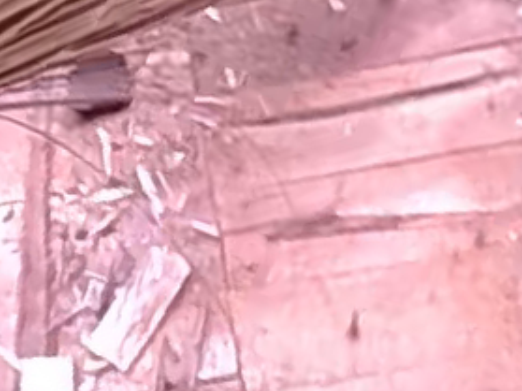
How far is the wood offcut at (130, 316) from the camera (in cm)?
94.1
